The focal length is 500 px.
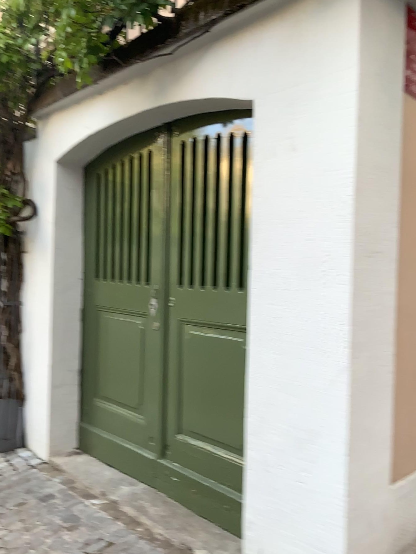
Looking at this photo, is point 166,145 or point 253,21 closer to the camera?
point 253,21

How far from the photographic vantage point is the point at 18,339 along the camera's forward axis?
3.42m

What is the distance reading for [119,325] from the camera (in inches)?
117

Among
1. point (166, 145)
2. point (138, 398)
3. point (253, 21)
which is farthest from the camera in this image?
point (138, 398)

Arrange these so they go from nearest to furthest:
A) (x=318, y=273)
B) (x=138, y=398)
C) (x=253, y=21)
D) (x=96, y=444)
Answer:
(x=318, y=273) → (x=253, y=21) → (x=138, y=398) → (x=96, y=444)

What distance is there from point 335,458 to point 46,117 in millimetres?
2726

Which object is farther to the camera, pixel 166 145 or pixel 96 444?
pixel 96 444

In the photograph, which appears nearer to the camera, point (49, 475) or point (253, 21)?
point (253, 21)

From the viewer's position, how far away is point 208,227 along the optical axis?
2.39 metres

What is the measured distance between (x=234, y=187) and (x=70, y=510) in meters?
1.77

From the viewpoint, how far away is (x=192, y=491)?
2433mm

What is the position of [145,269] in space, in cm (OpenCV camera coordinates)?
(-35, -4, 278)

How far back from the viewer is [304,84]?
67.4 inches

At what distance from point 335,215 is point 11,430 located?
2705 mm

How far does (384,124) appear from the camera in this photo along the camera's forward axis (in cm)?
159

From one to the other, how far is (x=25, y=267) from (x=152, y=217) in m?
1.20

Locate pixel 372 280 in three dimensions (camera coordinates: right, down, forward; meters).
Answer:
(0.52, 0.01, 1.57)

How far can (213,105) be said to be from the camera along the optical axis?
2113 mm

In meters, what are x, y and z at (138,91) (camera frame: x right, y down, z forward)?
(-0.35, -0.93, 2.51)

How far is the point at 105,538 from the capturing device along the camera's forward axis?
221 cm

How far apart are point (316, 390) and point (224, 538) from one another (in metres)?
0.94

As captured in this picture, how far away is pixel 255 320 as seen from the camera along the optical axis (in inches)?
73.7

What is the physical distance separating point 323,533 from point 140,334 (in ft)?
4.91
